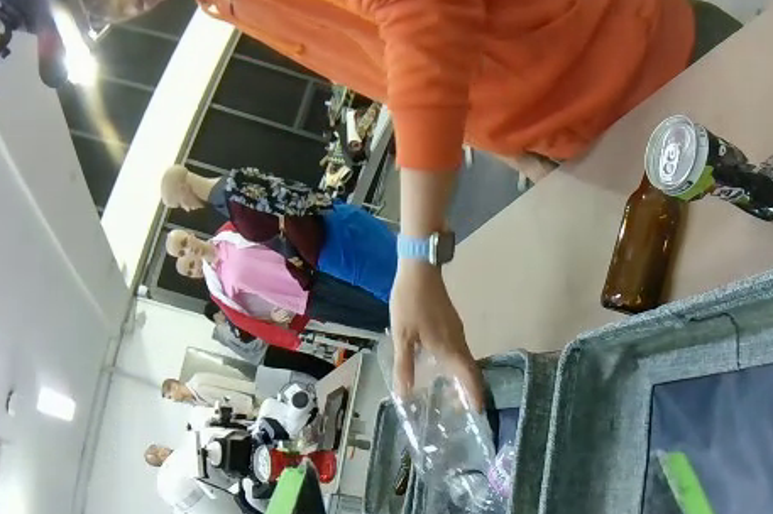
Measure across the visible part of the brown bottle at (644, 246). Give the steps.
Physical span ≈ 5.6 cm
Opposite edges: (616, 239), (671, 254)
Span in the image = √((671 − 616)² + (254 − 239)²) = 57 px
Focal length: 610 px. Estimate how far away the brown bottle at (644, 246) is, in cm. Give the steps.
Distance = focal length × physical span ÷ span in the image = 610 × 5.6 ÷ 57 = 59.9 cm
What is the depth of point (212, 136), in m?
5.434
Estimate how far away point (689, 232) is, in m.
0.555
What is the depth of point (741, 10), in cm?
166.6
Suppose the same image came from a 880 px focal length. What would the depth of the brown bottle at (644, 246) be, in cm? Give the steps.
Distance = focal length × physical span ÷ span in the image = 880 × 5.6 ÷ 57 = 86.5 cm
